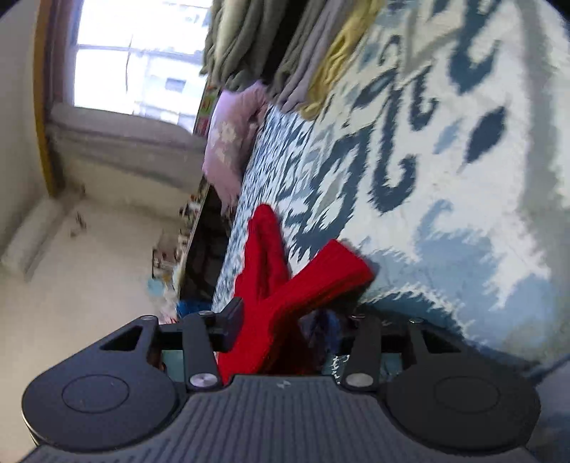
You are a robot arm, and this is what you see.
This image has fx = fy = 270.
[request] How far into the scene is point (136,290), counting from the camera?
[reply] ~185.2 centimeters.
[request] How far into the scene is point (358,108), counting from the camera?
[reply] ~21.7 centimeters.
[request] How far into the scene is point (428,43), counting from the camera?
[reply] ~12.4 centimeters.
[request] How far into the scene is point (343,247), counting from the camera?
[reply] ~15.5 centimeters.
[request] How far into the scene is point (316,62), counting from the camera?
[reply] ~27.8 centimeters.
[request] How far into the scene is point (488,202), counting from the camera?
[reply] ~7.8 centimeters.
